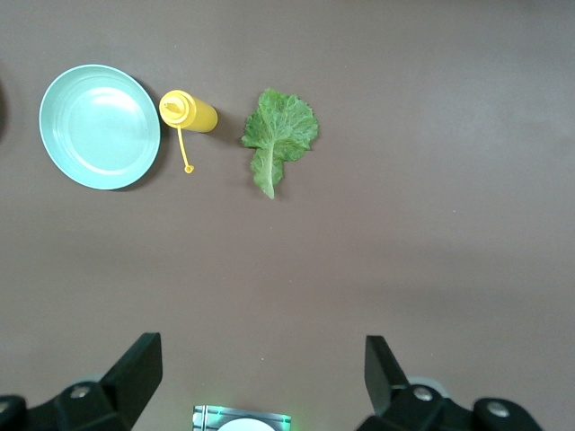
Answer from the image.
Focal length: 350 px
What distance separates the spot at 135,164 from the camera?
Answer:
59.1cm
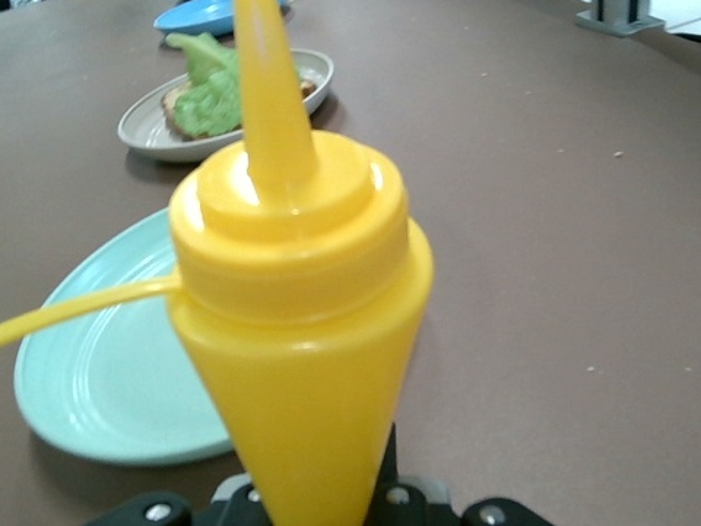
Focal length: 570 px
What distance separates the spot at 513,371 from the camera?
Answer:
23.8cm
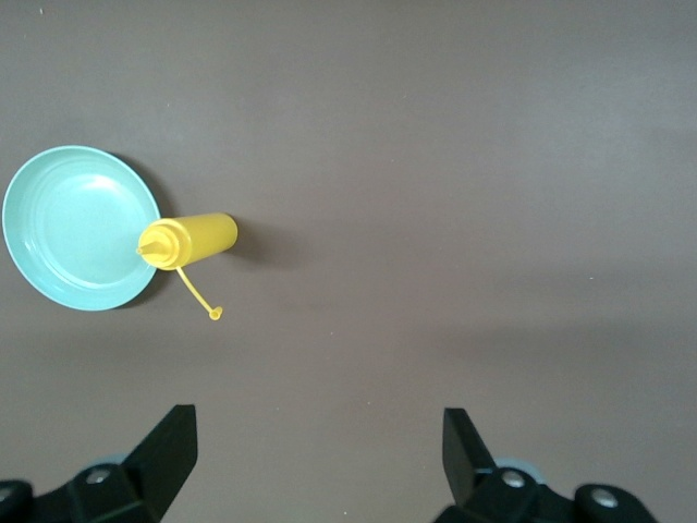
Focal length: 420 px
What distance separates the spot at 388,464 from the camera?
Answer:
56.7cm
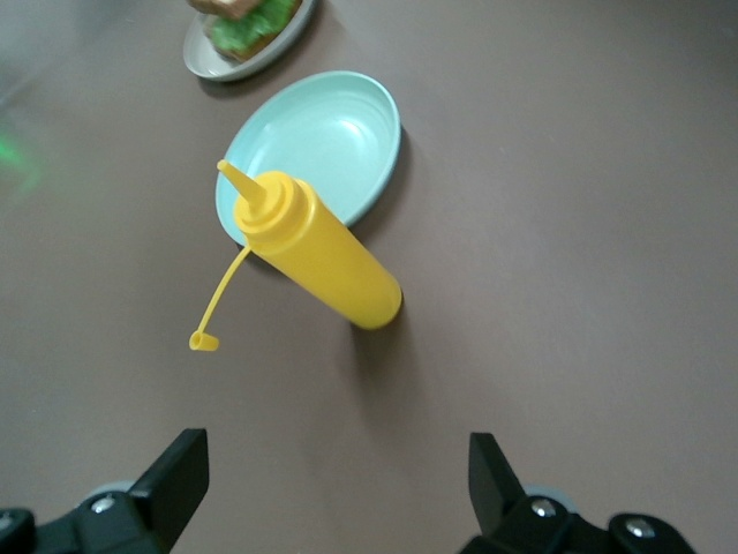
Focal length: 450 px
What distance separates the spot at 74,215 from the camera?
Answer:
60.1cm
